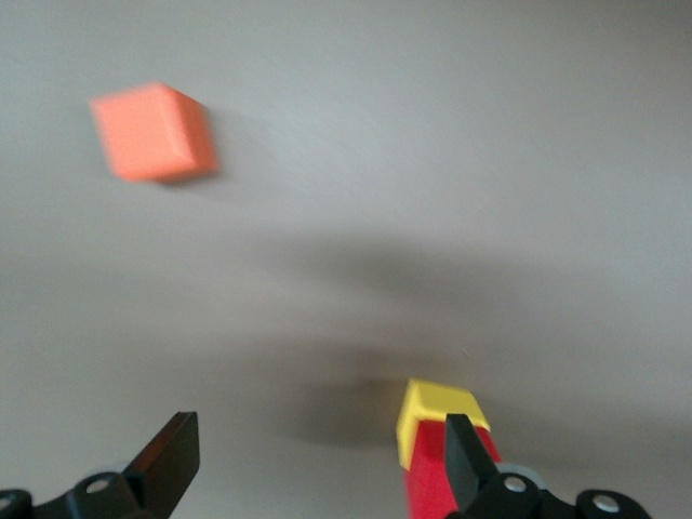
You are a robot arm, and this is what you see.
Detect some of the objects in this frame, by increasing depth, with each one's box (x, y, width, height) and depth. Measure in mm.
- red block: [405, 421, 96, 98]; 246 mm
- orange cube: [90, 82, 128, 101]; 264 mm
- yellow block: [397, 378, 93, 91]; 305 mm

